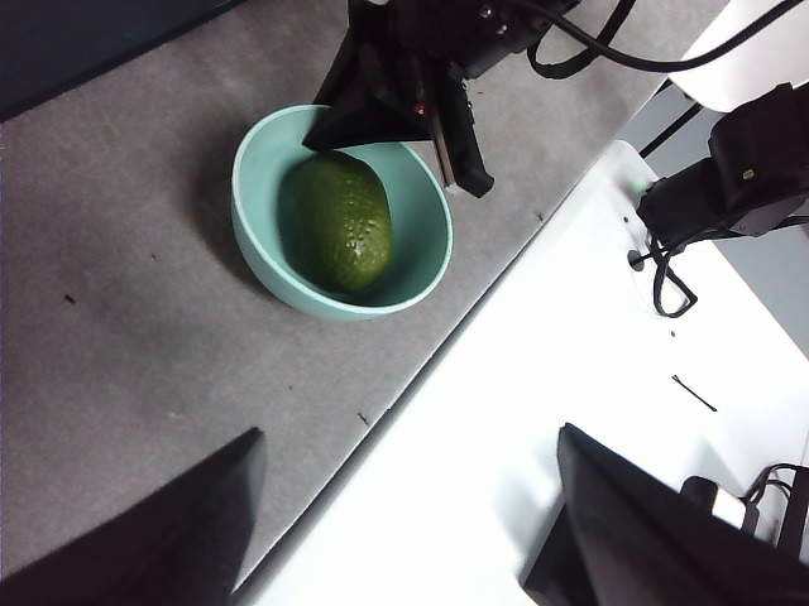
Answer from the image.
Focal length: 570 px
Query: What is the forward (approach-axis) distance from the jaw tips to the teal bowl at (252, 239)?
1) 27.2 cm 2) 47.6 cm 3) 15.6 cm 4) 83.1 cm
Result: 3) 15.6 cm
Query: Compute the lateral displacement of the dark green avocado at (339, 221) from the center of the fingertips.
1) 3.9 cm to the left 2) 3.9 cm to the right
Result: 1) 3.9 cm to the left
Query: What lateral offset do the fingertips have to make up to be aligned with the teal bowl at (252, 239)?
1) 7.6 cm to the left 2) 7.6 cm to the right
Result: 1) 7.6 cm to the left
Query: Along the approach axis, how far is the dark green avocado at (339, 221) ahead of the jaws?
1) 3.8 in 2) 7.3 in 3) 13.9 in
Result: 2) 7.3 in
